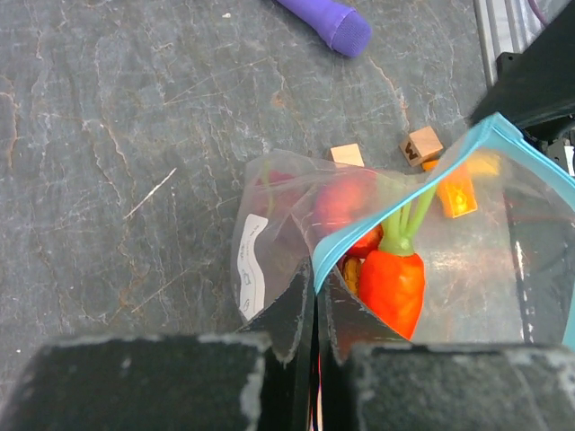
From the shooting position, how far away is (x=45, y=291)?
36.3 centimetres

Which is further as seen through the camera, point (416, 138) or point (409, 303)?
point (416, 138)

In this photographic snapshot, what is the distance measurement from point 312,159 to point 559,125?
0.284m

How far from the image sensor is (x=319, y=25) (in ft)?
1.438

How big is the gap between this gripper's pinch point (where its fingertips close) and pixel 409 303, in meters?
0.113

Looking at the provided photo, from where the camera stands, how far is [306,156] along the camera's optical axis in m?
0.422

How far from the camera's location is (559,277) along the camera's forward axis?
40.9 centimetres

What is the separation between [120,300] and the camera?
0.367 meters

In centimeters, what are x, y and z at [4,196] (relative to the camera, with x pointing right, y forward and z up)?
(-26.1, 38.3, 1.8)

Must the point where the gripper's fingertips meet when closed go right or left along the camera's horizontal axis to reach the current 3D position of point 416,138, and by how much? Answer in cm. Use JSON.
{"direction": "right", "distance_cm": 12.8}

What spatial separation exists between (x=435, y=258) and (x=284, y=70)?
272mm

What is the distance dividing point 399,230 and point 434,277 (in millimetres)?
194

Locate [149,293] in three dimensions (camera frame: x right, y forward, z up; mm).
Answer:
(-126, 371, -72)

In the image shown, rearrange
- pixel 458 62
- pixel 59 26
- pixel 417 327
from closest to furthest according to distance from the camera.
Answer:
pixel 417 327
pixel 59 26
pixel 458 62

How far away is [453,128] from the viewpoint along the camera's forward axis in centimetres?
45.1

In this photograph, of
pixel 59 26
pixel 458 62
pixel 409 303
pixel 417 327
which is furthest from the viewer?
pixel 458 62

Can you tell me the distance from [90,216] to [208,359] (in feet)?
1.296

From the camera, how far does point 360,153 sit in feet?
1.413

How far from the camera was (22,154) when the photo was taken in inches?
15.55

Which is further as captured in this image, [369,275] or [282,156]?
[282,156]

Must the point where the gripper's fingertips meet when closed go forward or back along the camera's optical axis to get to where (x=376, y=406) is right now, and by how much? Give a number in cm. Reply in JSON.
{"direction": "back", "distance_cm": 11.9}

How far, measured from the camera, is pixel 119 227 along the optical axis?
385 mm

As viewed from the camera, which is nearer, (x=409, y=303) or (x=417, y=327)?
(x=409, y=303)

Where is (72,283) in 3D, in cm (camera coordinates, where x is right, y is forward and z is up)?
(-19.3, 36.7, -6.1)

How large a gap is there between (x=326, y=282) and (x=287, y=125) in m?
0.340

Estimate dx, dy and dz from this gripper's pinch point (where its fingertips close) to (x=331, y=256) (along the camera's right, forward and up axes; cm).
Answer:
(0.3, -2.0, 0.5)

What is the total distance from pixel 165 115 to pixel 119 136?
0.050 m
